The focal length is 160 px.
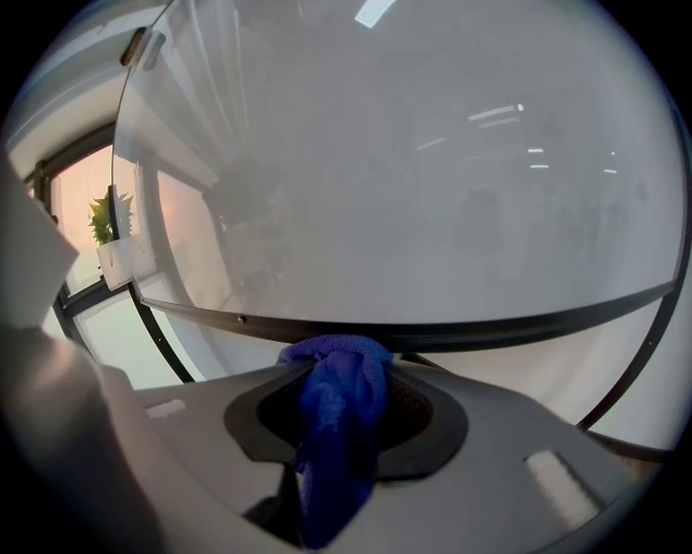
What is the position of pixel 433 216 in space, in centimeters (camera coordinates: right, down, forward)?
(4.0, -2.8, 6.8)

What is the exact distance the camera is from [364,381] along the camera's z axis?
0.08m

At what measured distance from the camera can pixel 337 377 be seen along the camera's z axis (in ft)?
0.25

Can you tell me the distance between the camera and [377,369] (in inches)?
3.05

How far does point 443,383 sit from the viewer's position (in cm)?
6.0

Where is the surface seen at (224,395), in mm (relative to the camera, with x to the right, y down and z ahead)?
(-49, 47, 47)

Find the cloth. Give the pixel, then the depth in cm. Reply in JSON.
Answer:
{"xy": [341, 401], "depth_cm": 7.1}

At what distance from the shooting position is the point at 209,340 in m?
0.53

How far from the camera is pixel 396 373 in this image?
73 millimetres

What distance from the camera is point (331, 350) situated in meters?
0.09

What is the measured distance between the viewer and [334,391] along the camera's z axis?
7.3cm
